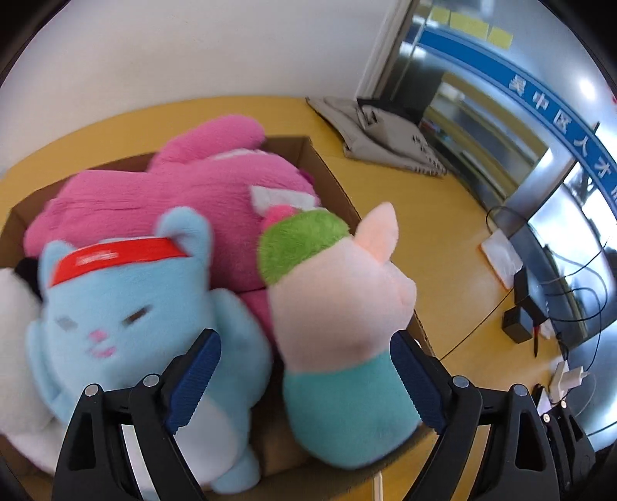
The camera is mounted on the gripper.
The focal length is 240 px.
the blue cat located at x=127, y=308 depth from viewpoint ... 7.8 centimeters
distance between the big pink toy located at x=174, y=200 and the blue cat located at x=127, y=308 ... 9.7 centimeters
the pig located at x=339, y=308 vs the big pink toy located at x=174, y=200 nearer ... the pig
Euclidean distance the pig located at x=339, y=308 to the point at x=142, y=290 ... 9.5 centimeters
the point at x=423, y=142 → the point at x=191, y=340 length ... 69.8 centimeters
